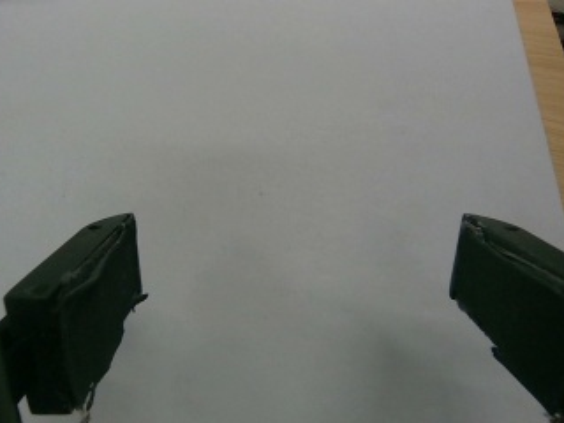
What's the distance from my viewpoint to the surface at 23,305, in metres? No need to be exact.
0.06 m
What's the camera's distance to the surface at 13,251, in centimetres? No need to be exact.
13 cm
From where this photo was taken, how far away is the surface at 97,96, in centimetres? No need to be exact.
18 cm
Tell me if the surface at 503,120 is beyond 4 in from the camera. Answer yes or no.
Yes
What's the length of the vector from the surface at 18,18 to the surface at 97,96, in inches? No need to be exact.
3 in
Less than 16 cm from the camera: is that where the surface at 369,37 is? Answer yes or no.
No
